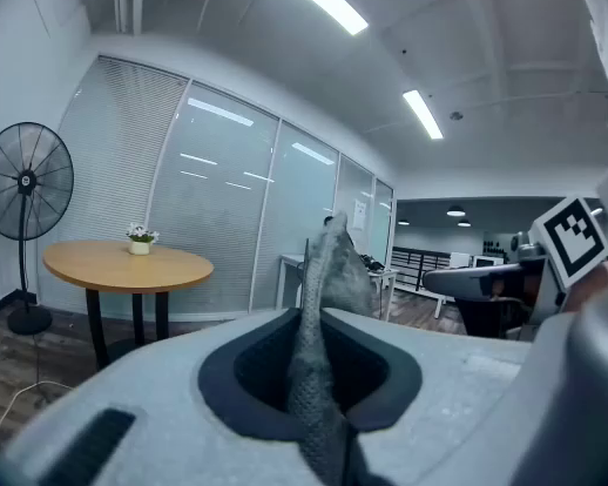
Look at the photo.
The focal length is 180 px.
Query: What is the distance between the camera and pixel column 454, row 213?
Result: Approximately 12.7 feet.
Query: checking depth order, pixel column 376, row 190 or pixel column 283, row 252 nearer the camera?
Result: Pixel column 283, row 252.
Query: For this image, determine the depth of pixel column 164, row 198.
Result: Approximately 4.2 feet.
